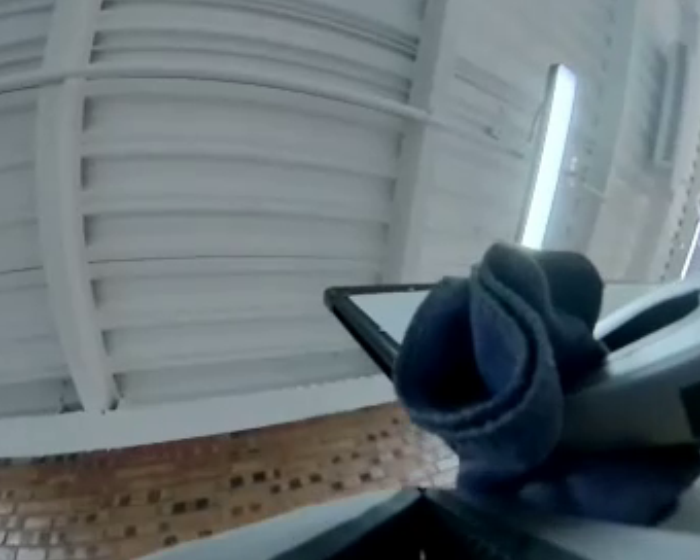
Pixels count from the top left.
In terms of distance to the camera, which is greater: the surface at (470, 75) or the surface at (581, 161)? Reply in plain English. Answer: The surface at (581, 161) is more distant.
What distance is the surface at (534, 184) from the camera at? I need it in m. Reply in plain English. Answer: About 1.24 m from the camera.
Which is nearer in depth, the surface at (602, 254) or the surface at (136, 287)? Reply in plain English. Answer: The surface at (136, 287) is closer.
